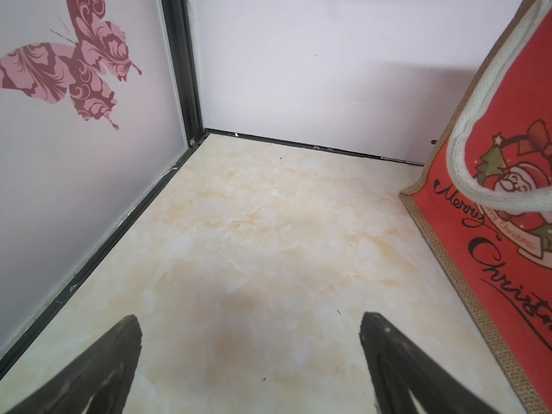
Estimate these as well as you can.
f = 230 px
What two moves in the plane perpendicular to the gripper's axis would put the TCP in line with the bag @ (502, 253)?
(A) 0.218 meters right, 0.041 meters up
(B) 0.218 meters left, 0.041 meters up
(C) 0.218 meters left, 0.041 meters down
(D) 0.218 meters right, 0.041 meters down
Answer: (D) 0.218 meters right, 0.041 meters down
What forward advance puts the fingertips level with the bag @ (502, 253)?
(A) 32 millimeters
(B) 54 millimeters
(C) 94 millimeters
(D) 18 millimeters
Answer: (C) 94 millimeters
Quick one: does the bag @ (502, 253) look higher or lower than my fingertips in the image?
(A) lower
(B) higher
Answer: (B) higher
